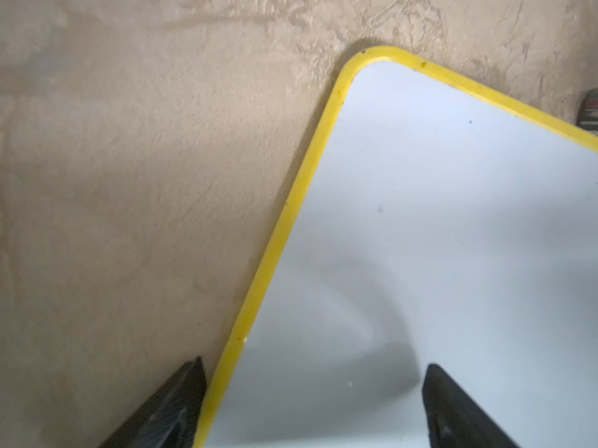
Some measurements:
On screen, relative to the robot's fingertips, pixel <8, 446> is lower.
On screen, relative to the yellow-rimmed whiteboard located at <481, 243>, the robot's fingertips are lower.
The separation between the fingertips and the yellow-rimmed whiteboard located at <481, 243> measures 3 inches.
